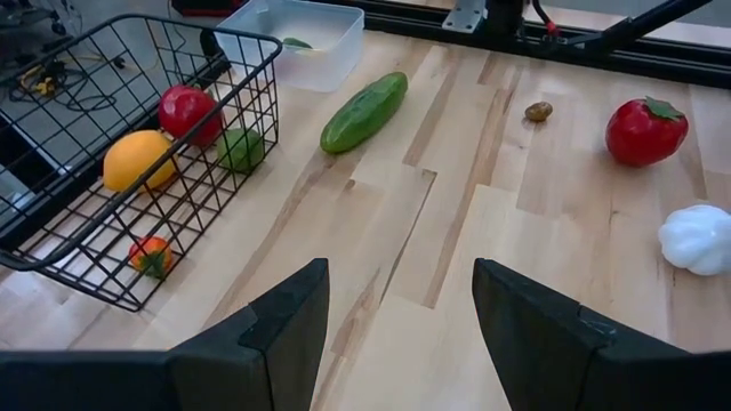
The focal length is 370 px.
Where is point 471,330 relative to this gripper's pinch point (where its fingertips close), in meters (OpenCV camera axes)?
(0.073, 0.080, 0.191)

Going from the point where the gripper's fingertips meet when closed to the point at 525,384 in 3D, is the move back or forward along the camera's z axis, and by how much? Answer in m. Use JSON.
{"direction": "back", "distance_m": 0.032}

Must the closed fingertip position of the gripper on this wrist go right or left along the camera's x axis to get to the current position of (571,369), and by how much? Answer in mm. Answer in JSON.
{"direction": "right", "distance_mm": 24}

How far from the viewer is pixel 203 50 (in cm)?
59.2

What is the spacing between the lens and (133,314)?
0.320 m

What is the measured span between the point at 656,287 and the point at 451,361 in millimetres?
193

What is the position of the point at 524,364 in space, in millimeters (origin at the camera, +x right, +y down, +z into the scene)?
(33, 33, 77)

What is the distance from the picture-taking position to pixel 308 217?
0.379m

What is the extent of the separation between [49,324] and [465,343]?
354 millimetres

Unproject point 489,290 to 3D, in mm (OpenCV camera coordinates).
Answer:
(30, 21, 93)

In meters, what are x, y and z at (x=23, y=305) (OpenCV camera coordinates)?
(-0.311, 0.087, 0.330)

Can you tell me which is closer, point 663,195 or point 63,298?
point 63,298

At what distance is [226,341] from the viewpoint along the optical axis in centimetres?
6.0

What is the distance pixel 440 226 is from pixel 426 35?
1.231ft

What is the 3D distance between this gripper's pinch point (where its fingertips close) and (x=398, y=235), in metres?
0.252

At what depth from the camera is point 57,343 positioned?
1.007 feet

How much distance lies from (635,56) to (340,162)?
44.1 centimetres

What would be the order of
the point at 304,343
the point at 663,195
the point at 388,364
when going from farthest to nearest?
the point at 663,195
the point at 388,364
the point at 304,343

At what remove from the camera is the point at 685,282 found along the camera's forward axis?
12.47 inches

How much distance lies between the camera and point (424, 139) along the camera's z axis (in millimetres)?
446

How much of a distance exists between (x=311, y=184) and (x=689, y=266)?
358 mm

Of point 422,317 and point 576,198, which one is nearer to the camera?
point 422,317

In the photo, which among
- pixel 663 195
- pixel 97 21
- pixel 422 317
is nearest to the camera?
pixel 422 317

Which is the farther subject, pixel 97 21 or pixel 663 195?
pixel 97 21

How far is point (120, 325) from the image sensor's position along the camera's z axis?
1.033ft

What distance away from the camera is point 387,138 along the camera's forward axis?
1.473 ft

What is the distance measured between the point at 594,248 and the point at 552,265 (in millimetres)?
48
